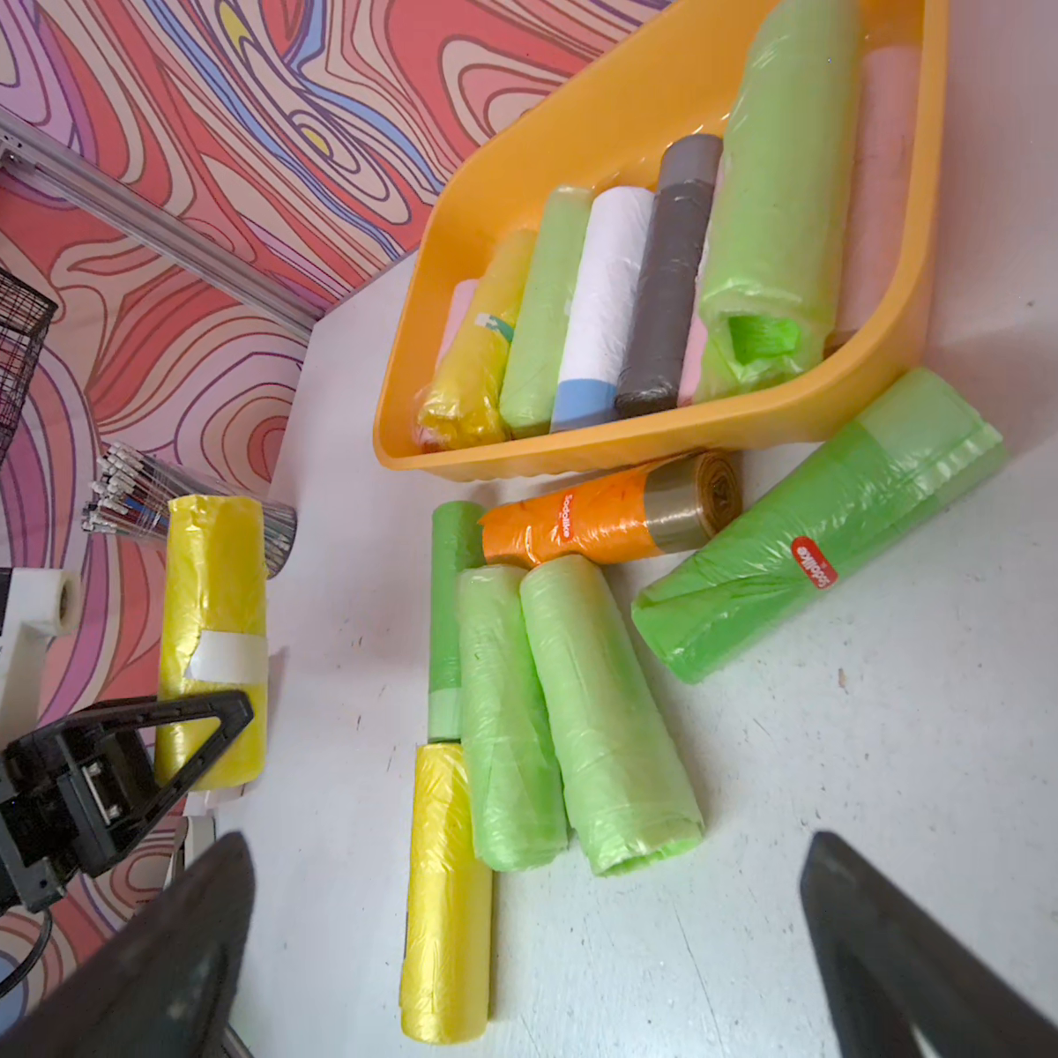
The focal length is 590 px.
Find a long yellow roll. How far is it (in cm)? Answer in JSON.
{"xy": [445, 964], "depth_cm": 30.5}
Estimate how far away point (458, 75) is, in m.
0.52
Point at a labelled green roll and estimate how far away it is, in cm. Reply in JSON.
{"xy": [516, 802], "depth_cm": 29.0}
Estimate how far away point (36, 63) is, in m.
0.59
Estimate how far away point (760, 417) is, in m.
0.23
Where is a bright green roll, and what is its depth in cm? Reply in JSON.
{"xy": [904, 460], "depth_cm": 21.6}
